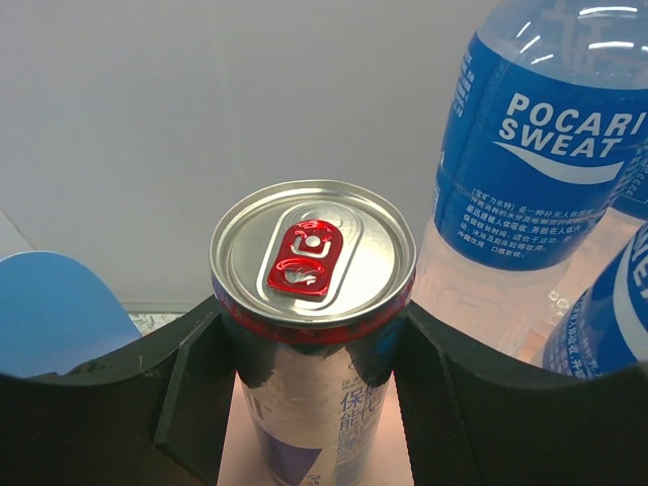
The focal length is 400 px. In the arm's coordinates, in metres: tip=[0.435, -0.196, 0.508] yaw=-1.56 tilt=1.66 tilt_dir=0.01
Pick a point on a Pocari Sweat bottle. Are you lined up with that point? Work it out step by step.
Pocari Sweat bottle: at (545, 144)
Going straight down, the gripper lands at: (312, 294)
Error right in the image ~ 0.063 m
Error up in the image ~ 0.003 m
Image right, in the arm's axes = (cos(yaw), sin(yaw)) = (cos(-1.56), sin(-1.56)) = (0.011, -1.000)
Image up, in the arm's axes = (-sin(yaw), cos(yaw)) = (1.000, 0.011)
Move = error right * image right + error up * image up = 0.063 * (0.011, -1.000) + 0.003 * (1.000, 0.011) = (0.004, -0.063) m
Target = tip + move = (0.435, -0.196) + (0.004, -0.063) = (0.439, -0.259) m
Length of the move = sqrt(0.004**2 + (-0.063)**2) = 0.063 m
Lined up (within 0.02 m)? 0.063 >= 0.02, so no
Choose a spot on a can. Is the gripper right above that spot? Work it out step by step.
Can: at (314, 257)
Going straight down, the gripper lands at: (312, 294)
Error right in the image ~ 0.001 m
Error up in the image ~ -0.025 m (measured in the arm's xy plane; from this camera angle, the point appears above the landing spot)
Image right, in the arm's axes = (cos(yaw), sin(yaw)) = (cos(-1.56), sin(-1.56)) = (0.011, -1.000)
Image up, in the arm's axes = (-sin(yaw), cos(yaw)) = (1.000, 0.011)
Move = error right * image right + error up * image up = 0.001 * (0.011, -1.000) + (-0.025) * (1.000, 0.011) = (-0.025, -0.001) m
Target = tip + move = (0.435, -0.196) + (-0.025, -0.001) = (0.410, -0.197) m
Length of the move = sqrt((-0.025)**2 + (-0.001)**2) = 0.025 m
Lined up (within 0.02 m)? 0.025 >= 0.02, so no
